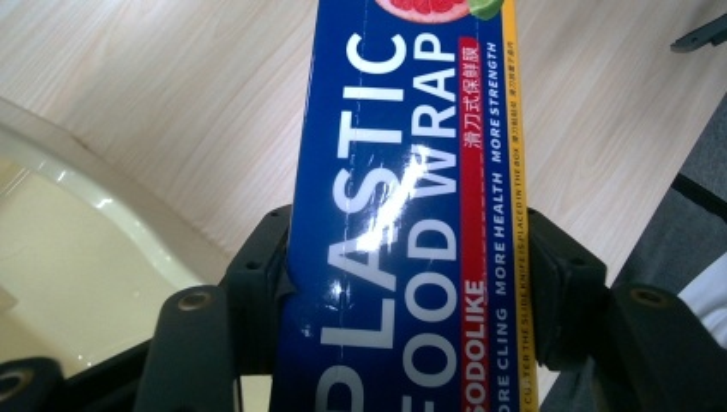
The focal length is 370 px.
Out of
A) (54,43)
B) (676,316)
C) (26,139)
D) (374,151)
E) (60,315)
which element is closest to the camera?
(676,316)

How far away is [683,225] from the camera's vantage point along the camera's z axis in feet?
1.44

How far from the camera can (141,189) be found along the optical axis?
1.033 ft

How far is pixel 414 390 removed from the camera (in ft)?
0.23

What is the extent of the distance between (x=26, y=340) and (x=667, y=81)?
59.2 centimetres

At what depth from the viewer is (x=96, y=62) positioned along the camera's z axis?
1.078 ft

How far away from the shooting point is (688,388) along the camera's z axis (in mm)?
48

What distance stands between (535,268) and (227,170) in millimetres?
296

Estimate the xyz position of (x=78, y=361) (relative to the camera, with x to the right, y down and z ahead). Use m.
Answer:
(-0.227, 0.123, 0.293)

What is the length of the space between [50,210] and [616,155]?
49.8cm

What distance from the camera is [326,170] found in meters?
0.08

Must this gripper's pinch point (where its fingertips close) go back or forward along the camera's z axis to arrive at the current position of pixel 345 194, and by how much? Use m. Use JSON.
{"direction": "back", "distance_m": 0.032}

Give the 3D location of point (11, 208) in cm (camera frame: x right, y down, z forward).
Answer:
(-29.3, 0.2, 30.7)

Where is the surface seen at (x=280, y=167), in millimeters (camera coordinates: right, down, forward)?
(-73, -34, 328)

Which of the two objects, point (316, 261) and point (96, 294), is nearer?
point (316, 261)

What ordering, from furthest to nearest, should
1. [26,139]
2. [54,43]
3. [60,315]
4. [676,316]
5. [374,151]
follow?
[54,43]
[60,315]
[26,139]
[374,151]
[676,316]

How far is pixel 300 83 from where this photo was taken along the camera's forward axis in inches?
13.23

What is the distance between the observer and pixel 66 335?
298 mm

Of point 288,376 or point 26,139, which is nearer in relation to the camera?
point 288,376

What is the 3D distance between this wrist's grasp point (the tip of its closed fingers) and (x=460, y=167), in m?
0.04

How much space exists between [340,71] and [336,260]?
0.04 meters

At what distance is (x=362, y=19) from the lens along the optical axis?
0.09m

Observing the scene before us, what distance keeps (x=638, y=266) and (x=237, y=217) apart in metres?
0.44

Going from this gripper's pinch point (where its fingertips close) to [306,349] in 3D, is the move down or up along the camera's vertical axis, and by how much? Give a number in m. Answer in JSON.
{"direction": "down", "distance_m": 0.021}

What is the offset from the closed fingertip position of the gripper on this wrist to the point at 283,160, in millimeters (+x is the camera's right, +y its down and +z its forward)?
(-80, -48, 215)

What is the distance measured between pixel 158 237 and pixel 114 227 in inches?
6.72
